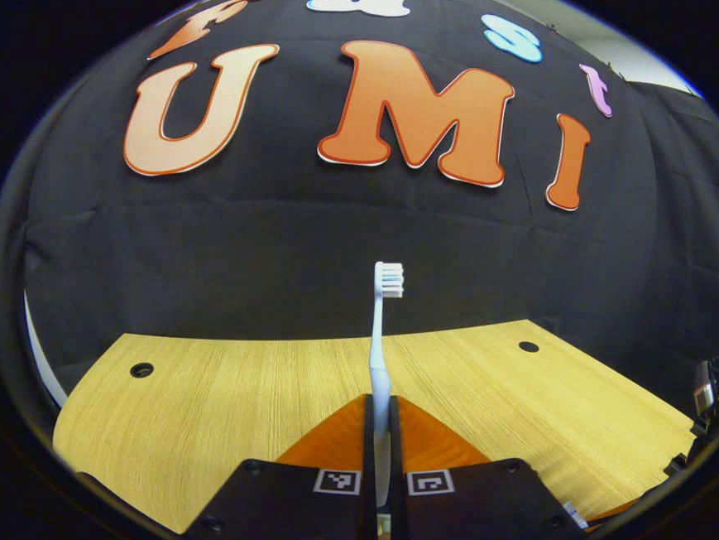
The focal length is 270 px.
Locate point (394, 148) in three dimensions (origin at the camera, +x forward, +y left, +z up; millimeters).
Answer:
(462, -64, 272)

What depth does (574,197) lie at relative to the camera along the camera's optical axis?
1.968 ft

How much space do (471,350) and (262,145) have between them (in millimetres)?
677

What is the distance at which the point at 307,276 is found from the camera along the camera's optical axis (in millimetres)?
514

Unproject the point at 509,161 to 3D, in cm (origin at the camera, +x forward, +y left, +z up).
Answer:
(51.9, -36.2, 31.4)

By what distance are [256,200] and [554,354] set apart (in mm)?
832

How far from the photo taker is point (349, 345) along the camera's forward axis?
0.571m

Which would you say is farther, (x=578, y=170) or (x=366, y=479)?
(x=578, y=170)

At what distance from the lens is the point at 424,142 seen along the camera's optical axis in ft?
1.522

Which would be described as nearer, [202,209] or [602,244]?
[202,209]

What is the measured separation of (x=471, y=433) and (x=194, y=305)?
0.599 meters

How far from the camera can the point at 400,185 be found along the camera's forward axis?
1.610ft

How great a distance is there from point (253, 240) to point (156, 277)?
0.247 m

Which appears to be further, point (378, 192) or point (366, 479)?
point (378, 192)

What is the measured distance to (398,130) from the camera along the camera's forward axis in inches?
17.52

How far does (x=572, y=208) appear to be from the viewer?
0.610m

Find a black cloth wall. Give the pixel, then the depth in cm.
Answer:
(347, 229), 50.0 cm

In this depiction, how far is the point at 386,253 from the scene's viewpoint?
0.533m
